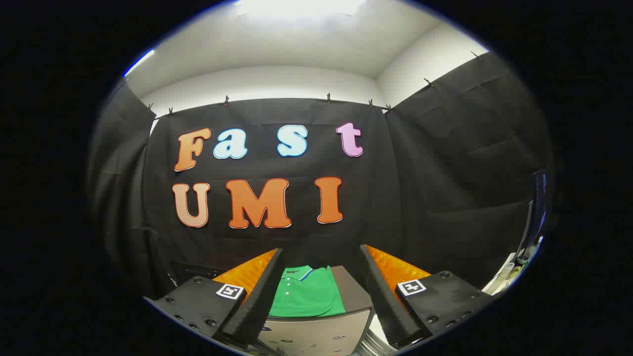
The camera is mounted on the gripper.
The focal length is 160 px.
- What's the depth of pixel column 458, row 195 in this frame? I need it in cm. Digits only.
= 74.1
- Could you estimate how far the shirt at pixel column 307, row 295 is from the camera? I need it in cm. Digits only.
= 41.0
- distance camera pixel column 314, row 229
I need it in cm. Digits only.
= 101.1
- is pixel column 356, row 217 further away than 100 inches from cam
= Nope.
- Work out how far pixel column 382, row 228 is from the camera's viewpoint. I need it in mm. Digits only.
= 1097
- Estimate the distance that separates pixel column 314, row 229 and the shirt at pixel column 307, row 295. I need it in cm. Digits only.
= 60.7
